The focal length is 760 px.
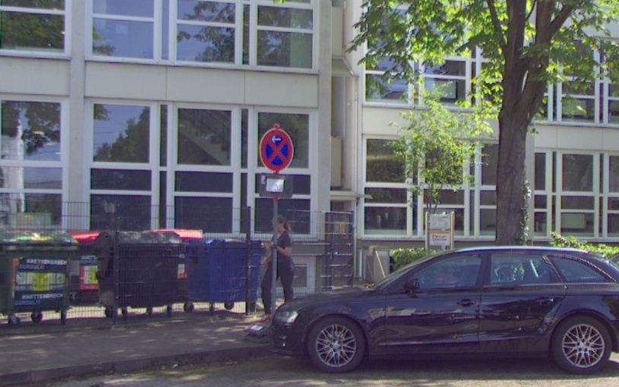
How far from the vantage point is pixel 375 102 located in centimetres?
2198

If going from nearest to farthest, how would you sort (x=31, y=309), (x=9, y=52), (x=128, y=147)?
(x=31, y=309), (x=9, y=52), (x=128, y=147)

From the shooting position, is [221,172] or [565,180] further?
[565,180]

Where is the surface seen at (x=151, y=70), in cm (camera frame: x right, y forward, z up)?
(-344, 1671, 256)

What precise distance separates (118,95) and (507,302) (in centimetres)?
1075

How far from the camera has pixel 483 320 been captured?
8.56m

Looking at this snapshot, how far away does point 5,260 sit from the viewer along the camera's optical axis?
11137mm

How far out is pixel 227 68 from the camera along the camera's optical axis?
1709 centimetres

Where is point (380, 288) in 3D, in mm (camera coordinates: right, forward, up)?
(832, 8833, -1073)

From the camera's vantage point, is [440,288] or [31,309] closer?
[440,288]

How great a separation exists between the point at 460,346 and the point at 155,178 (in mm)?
9804

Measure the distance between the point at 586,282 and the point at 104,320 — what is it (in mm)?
7508

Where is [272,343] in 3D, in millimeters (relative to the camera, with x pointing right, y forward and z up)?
(-453, 9377, -1796)

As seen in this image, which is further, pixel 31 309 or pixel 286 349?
pixel 31 309

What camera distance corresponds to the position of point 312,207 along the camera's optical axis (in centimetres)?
1746

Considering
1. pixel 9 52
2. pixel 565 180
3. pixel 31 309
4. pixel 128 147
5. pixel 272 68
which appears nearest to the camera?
pixel 31 309

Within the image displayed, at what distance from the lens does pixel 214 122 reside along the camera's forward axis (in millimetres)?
21426

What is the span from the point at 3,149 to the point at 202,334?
9.57 m

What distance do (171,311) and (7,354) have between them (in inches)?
149

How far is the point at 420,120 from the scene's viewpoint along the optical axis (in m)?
18.6

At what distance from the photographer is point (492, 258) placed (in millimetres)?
8800

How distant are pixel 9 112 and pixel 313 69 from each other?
723 centimetres

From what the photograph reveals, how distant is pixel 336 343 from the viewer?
8.71m
